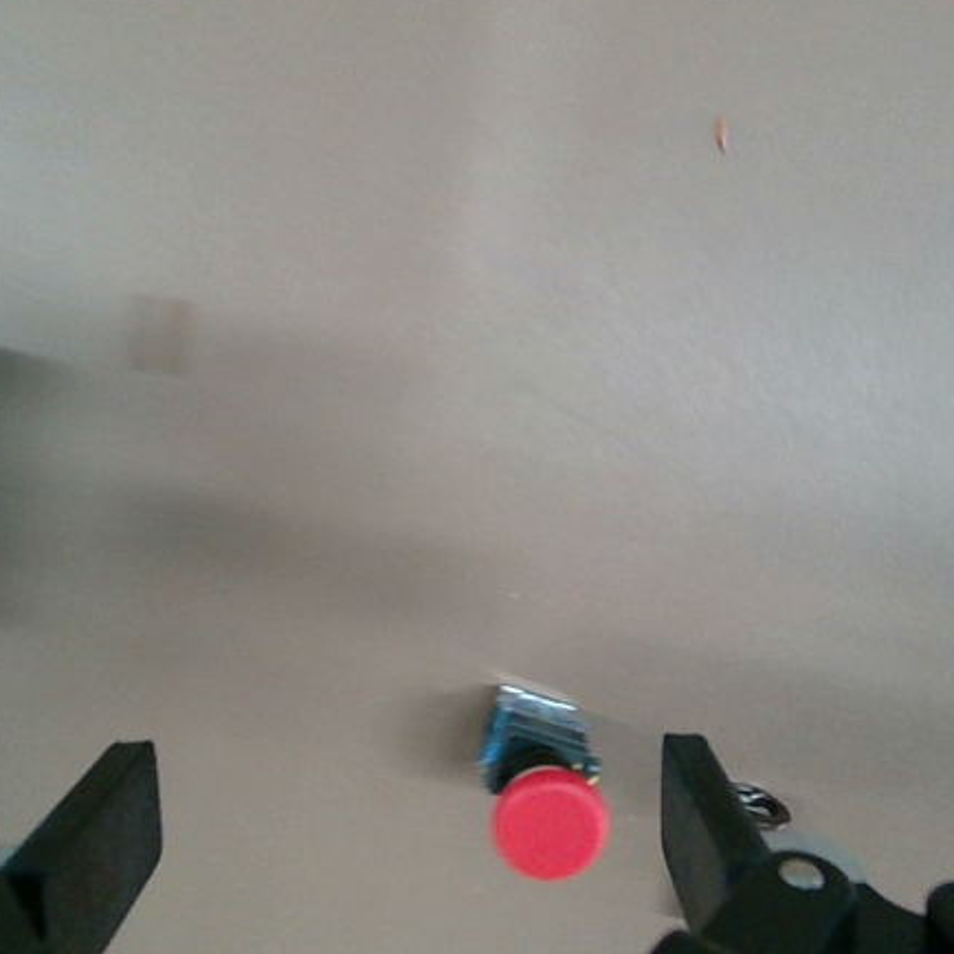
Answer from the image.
The fingertips will meet the red cap after a gripper-frame move of 3.7 cm right, 6.8 cm down and 10.3 cm forward.
